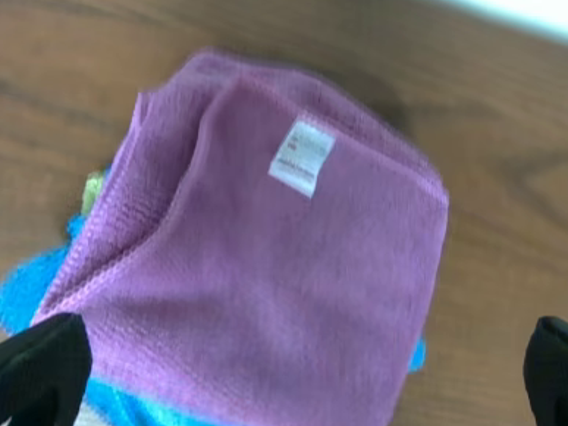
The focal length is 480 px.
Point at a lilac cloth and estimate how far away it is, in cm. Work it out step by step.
Pixel: (248, 288)
Opposite edges: (103, 191), (427, 309)
Size in pixels = √((427 − 103)² + (309 − 191)²) = 345 px
True size ≈ 14.3 cm
Depth = focal length × true size ÷ size in pixels = 480 × 14.3 ÷ 345 = 19.9 cm
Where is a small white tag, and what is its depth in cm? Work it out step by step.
Pixel: (304, 152)
Opposite edges: (288, 184), (317, 130)
Size in pixels = √((317 − 288)² + (184 − 130)²) = 61 px
True size ≈ 2.6 cm
Depth = focal length × true size ÷ size in pixels = 480 × 2.6 ÷ 61 = 20.5 cm
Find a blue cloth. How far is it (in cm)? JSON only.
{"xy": [16, 300], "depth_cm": 17.6}
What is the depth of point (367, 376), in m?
0.19
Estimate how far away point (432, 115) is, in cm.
30.7
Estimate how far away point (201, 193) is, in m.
0.18
